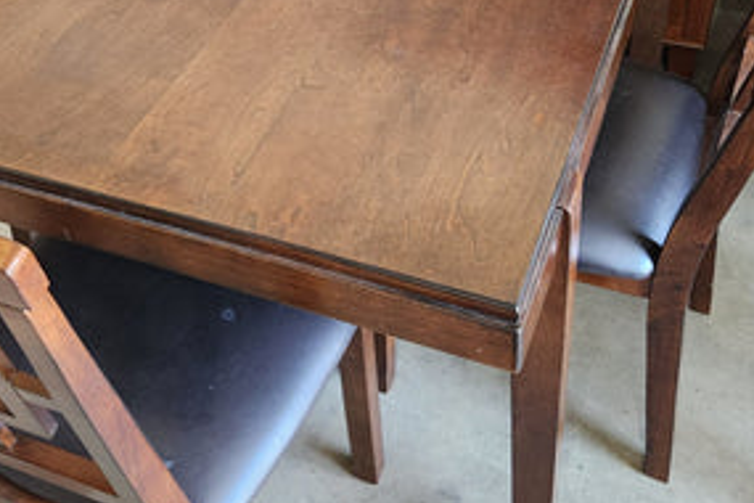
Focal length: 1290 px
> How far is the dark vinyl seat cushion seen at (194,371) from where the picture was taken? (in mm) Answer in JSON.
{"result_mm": 1662}
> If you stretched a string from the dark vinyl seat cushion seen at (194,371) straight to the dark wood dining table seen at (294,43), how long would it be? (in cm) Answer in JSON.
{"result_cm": 44.0}
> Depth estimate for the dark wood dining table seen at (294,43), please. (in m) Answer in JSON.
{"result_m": 1.662}
